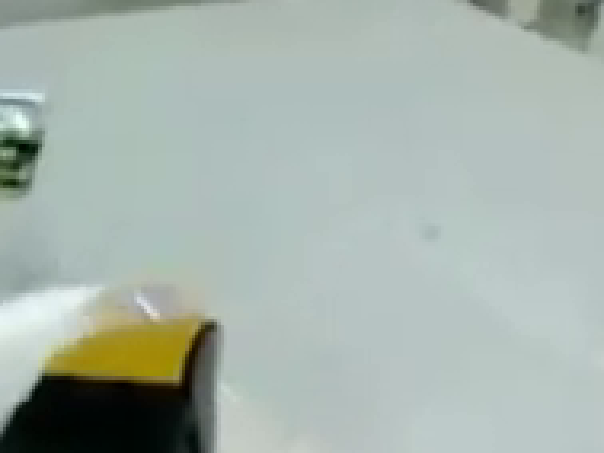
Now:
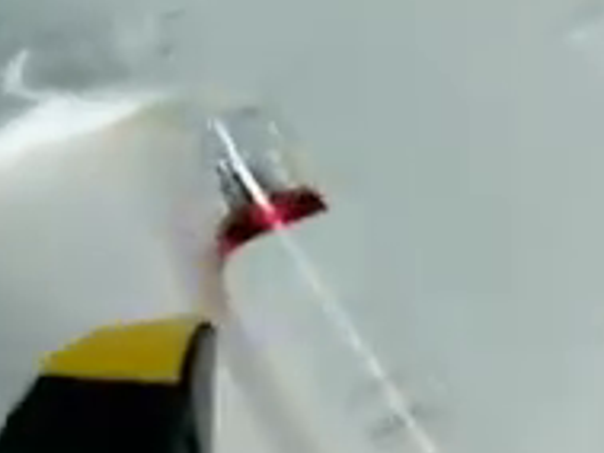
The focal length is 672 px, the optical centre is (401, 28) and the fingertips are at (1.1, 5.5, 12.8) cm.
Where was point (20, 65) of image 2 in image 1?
out of view
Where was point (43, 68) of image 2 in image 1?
[13, 277]
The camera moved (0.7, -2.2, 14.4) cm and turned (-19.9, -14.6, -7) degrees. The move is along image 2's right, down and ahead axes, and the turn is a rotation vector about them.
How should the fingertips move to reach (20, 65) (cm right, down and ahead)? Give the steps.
Same point in image 1: out of view, so can't triangulate
Depth by eye ≈ 23.4 cm
Right of the camera ≈ -15.0 cm
Down from the camera ≈ 1.4 cm
Offset = (right, down, depth) - fingertips = (-15.0, 1.4, 23.4) - (1.1, 5.5, 12.8) = (-16.1, -4.1, 10.6) cm
Between the fingers? no
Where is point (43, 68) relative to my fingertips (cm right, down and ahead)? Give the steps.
Same point in image 1: (13, 277)
Lens distortion: too large to triangulate
Depth by eye ≈ 23.8 cm
Right of the camera ≈ -14.2 cm
Down from the camera ≈ 1.6 cm
Offset = (right, down, depth) - fingertips = (-14.2, 1.6, 23.8) - (1.1, 5.5, 12.8) = (-15.3, -3.9, 11.0) cm
Between the fingers? no
